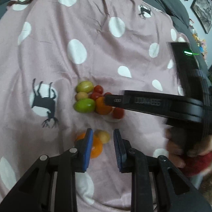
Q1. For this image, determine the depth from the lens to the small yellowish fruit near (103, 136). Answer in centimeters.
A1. Approx. 18.0 cm.

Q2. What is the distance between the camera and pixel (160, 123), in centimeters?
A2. Approx. 26.7 cm.

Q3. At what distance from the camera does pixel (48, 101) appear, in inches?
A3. Approx. 7.5 in.

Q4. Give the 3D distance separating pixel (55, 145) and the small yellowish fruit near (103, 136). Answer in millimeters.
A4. Approx. 91 mm.

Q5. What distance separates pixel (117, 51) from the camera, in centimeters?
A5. Approx. 30.7 cm.

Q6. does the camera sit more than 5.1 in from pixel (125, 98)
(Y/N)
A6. N.

